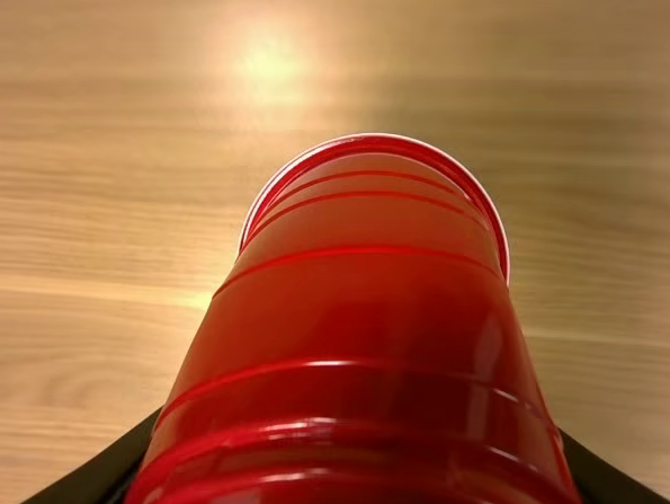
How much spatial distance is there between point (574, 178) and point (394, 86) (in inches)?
4.76

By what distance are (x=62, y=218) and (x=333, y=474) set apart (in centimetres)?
29.7

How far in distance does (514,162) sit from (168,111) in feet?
0.699

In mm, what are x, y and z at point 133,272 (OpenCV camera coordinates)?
(-130, 13, 285)

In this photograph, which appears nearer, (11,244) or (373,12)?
(373,12)

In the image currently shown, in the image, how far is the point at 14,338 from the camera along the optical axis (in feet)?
0.973

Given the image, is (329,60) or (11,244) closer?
(329,60)

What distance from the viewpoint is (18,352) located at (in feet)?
0.974

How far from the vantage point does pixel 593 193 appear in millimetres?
259

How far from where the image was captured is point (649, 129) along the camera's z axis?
0.831ft

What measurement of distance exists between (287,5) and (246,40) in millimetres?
32

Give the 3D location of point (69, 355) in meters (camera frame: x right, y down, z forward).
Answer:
(-0.178, 0.069, 0.294)

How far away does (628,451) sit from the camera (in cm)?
27.2

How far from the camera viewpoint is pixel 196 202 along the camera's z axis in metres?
0.278

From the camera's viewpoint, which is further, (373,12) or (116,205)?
(116,205)

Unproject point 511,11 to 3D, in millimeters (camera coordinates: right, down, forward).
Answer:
(103, -140, 253)

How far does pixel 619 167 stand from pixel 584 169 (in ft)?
0.067

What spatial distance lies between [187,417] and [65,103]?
0.931 ft

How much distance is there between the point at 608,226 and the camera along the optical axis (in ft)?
0.854

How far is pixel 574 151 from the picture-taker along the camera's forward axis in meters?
0.258

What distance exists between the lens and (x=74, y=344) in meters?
0.293
